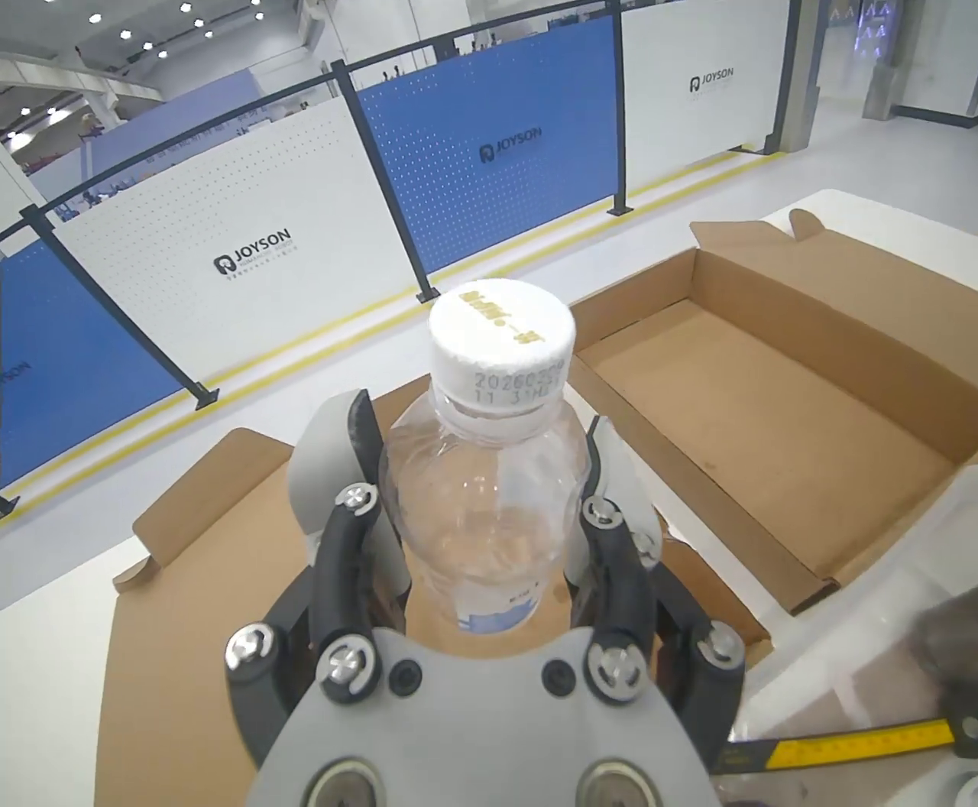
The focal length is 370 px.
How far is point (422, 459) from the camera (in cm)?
10.1
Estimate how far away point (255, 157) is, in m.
1.629
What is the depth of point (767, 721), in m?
0.198
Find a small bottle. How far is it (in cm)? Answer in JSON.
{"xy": [487, 463], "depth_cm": 9.5}
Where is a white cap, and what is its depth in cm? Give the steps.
Location: (504, 337)
Endpoints: (433, 346), (572, 346)
Apparent size = 572 − 433 = 139 px
Real size ≈ 3.0 cm
Depth = focal length × real size ÷ apparent size = 370 × 3.0 ÷ 139 = 8.0 cm
